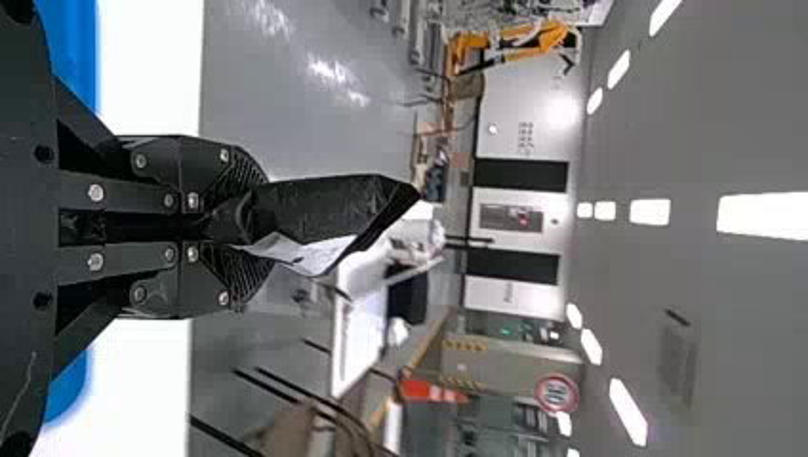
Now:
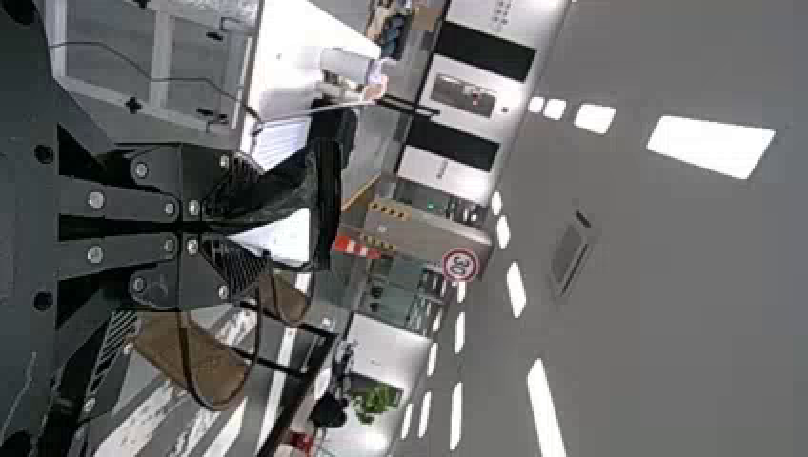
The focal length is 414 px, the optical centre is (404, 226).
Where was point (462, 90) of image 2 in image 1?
[507, 213]
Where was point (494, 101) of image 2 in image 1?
[542, 216]
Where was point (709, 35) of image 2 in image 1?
[736, 115]
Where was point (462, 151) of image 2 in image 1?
[523, 270]
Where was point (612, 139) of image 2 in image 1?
[677, 229]
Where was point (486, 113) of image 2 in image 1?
[538, 229]
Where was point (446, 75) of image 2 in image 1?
[489, 203]
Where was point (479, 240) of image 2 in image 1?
[567, 360]
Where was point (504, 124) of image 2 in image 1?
[558, 236]
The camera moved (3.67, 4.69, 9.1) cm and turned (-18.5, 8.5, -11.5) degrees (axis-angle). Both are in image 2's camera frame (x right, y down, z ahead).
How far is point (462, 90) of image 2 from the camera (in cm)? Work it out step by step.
Match in image 1: (507, 213)
Lens distortion: small
Without the rotation = (507, 213) rotated by (18.5, -8.5, 11.5) degrees = (462, 92)
Shift in y = 92 - 90 = 2 px, too small to triangulate
Depth by eye ≈ 923.8 cm
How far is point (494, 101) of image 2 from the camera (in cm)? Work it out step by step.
Match in image 1: (542, 216)
Lens distortion: small
Without the rotation = (542, 216) rotated by (18.5, -8.5, 11.5) degrees = (494, 103)
Shift in y = 103 - 101 = 2 px, too small to triangulate
Depth by eye ≈ 920.5 cm
